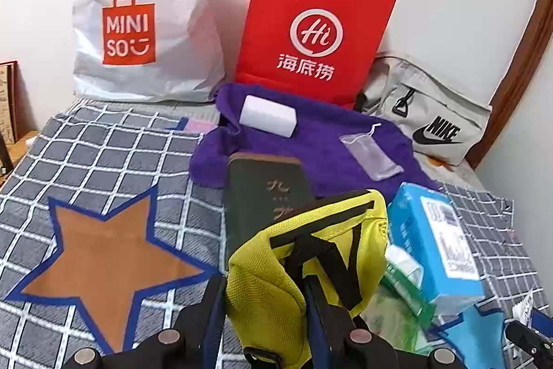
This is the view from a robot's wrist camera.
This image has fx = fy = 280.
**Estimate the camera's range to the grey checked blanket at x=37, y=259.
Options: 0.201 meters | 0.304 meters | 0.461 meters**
0.201 meters

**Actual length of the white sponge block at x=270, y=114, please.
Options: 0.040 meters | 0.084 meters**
0.084 meters

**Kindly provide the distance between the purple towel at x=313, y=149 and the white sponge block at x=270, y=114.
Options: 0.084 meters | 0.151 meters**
0.084 meters

